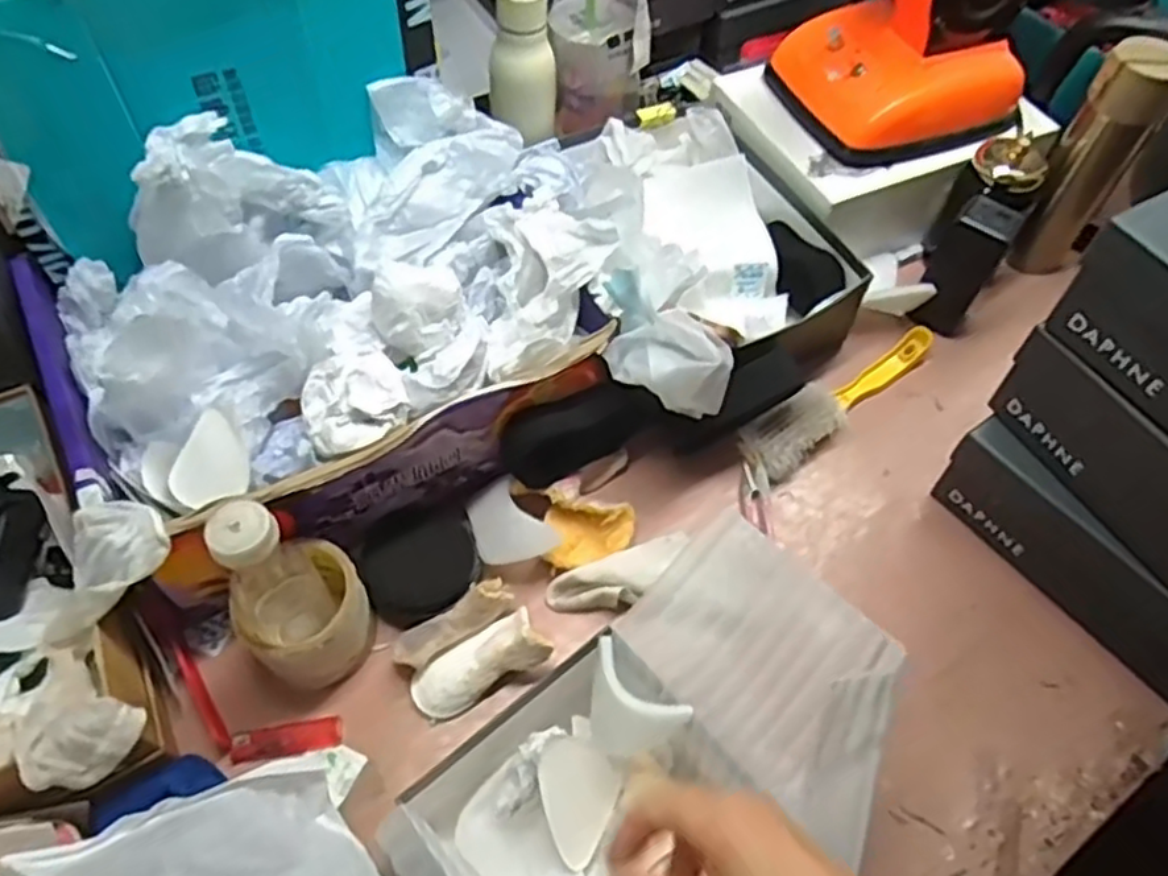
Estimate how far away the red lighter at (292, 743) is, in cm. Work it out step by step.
Edges: (229, 749), (343, 730)
Physical size ≈ 8.4 cm
Apparent size = √((343 − 229)² + (749 − 730)²) = 116 px
Focal length ≈ 840 px
Depth = focal length × physical size / apparent size = 840 × 8.4 / 116 = 60.8 cm
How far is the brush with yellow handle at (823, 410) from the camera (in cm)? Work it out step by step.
Edges: (743, 467), (933, 340)
Physical size ≈ 21.4 cm
Apparent size = √((933 − 743)² + (467 − 340)²) = 229 px
Depth = focal length × physical size / apparent size = 840 × 21.4 / 229 = 78.5 cm
